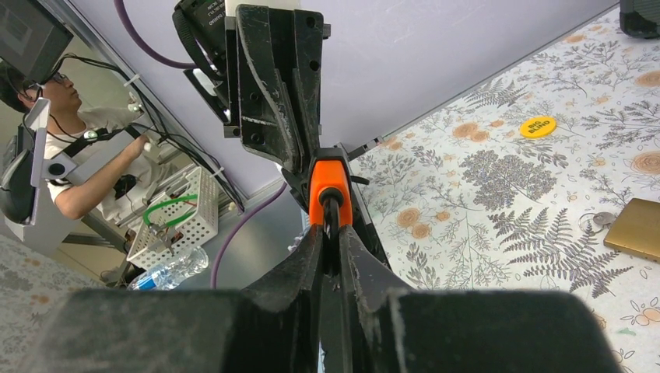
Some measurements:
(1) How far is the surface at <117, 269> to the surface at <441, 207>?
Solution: 113.5 inches.
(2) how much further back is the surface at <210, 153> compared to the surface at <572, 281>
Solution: 18.4 inches.
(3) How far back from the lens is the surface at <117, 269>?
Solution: 103.5 inches.
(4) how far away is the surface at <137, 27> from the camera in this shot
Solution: 25.3 inches.
